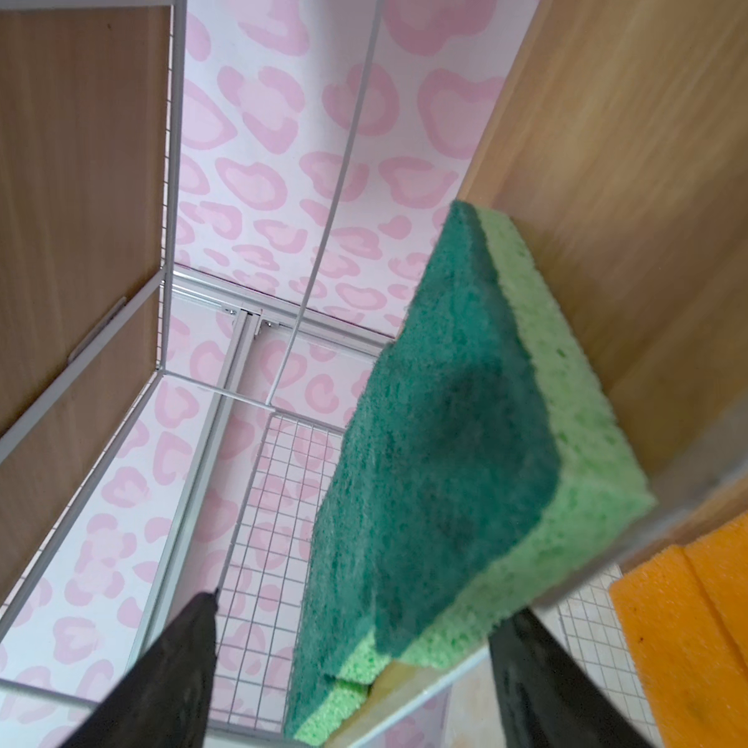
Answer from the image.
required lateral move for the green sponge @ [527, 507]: right
